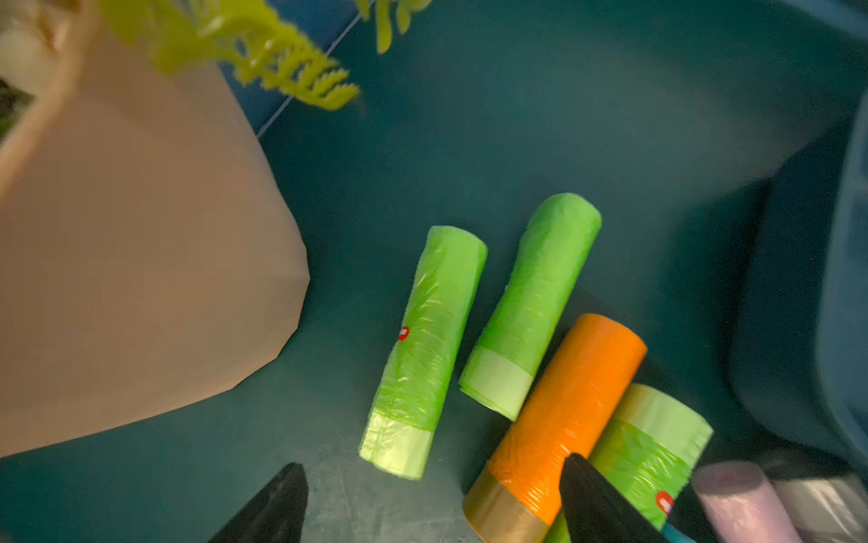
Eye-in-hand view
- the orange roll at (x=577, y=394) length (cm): 11.6
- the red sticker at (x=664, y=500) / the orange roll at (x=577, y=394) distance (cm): 6.6
